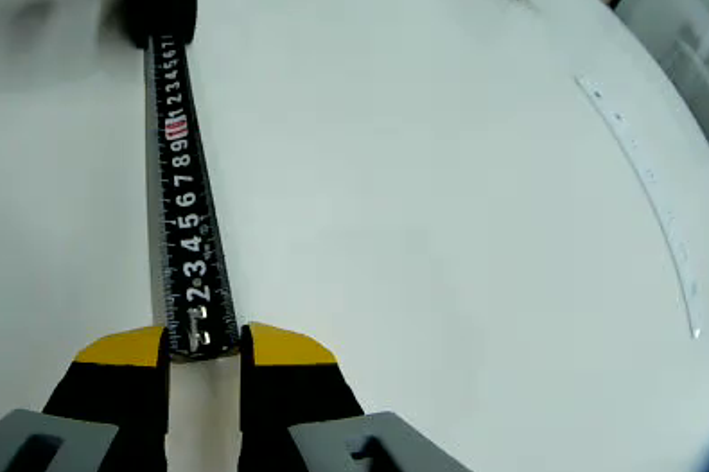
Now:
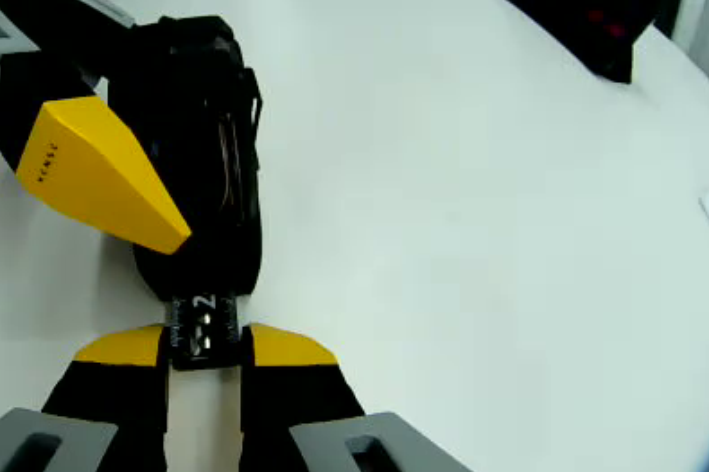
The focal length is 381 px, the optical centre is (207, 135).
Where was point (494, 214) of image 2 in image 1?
[358, 30]
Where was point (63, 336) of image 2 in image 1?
[70, 79]
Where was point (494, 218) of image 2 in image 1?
[358, 32]
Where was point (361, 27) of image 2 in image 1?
out of view
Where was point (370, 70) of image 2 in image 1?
out of view
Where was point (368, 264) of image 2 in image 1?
[266, 41]
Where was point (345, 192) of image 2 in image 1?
[253, 10]
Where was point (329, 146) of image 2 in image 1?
out of view
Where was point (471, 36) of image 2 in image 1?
out of view
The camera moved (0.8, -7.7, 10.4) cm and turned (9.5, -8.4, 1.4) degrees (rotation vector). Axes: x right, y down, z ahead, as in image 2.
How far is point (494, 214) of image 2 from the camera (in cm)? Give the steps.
Match in image 1: (358, 30)
Lens distortion: too large to triangulate
Estimated depth ≈ 14.4 cm
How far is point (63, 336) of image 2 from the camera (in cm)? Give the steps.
Match in image 1: (70, 79)
Lens distortion: too large to triangulate
Estimated depth ≈ 13.1 cm
